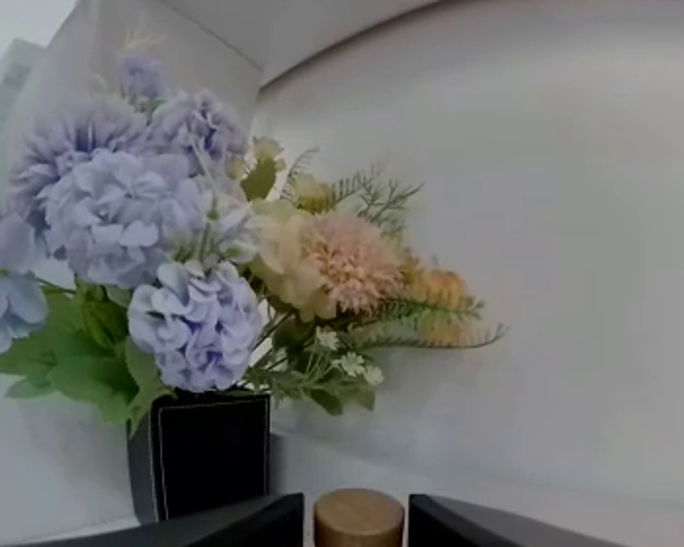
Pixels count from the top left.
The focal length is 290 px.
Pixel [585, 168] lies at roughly 17 centimetres from the camera.
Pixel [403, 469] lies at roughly 19 centimetres from the camera.
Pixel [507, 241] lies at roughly 19 centimetres from the camera.
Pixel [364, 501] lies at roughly 8 centimetres from the camera.
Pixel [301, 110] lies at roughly 37 centimetres from the camera.
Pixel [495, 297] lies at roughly 19 centimetres from the camera.
